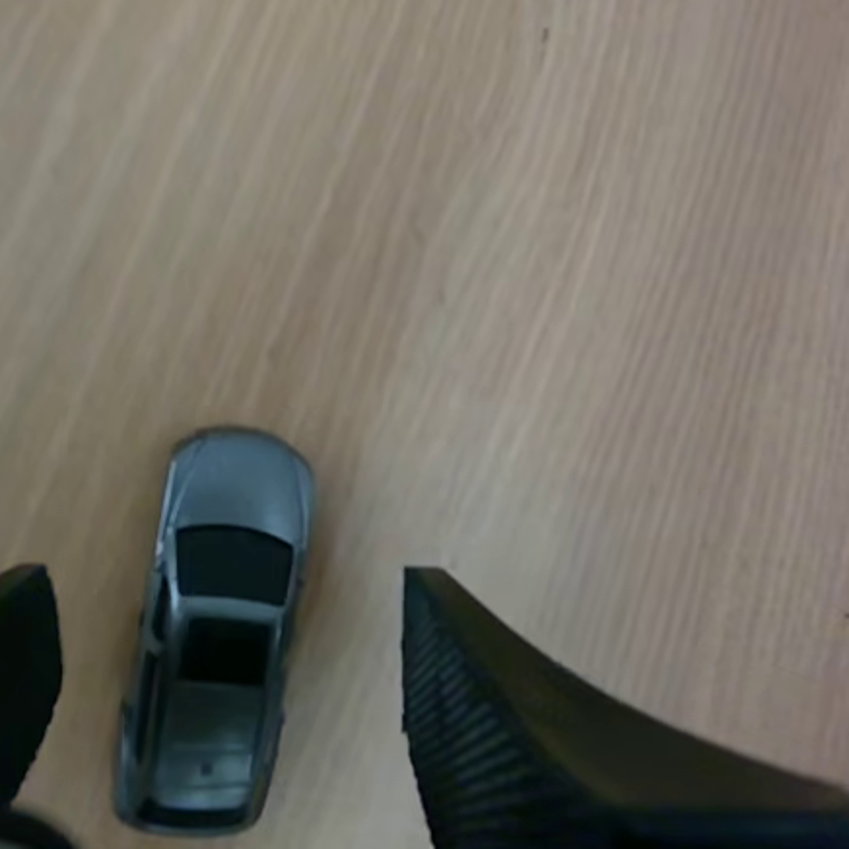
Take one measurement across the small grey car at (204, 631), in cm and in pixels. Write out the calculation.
True size ≈ 2.4 cm
Edges: (140, 622), (288, 643)
Size in pixels = √((288 − 140)² + (643 − 622)²) = 149 px
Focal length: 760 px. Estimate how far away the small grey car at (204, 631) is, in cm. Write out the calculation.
Distance = focal length × true size / size in pixels = 760 × 2.4 / 149 = 12.2 cm
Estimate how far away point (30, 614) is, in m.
0.113
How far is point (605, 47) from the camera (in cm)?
16.7
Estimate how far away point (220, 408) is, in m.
0.144
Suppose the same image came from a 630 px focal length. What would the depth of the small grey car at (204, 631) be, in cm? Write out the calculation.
Distance = focal length × true size / size in pixels = 630 × 2.4 / 149 = 10.1 cm
